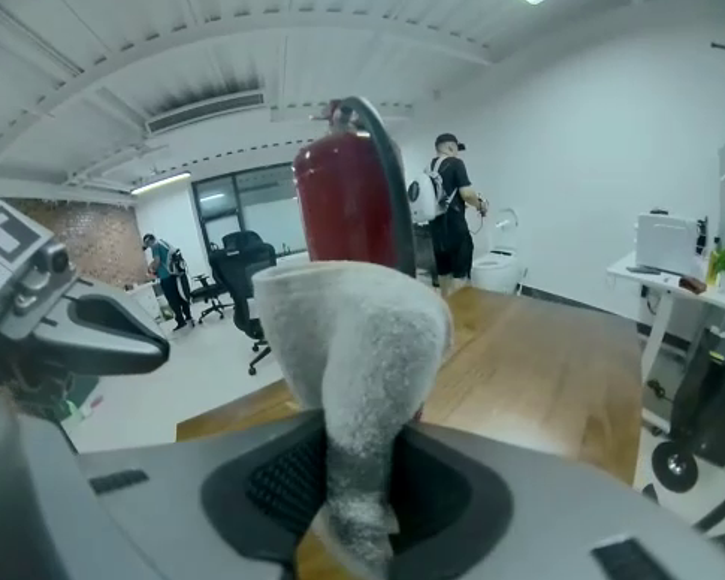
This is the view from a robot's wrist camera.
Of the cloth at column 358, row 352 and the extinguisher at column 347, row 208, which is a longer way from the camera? the extinguisher
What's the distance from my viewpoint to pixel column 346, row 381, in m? around 0.078 meters
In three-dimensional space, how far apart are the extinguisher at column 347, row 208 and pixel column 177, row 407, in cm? around 212.1 centimeters
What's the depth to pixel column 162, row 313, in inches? around 134.9 inches
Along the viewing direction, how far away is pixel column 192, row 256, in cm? around 391.9 centimeters
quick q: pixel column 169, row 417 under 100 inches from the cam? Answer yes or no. yes
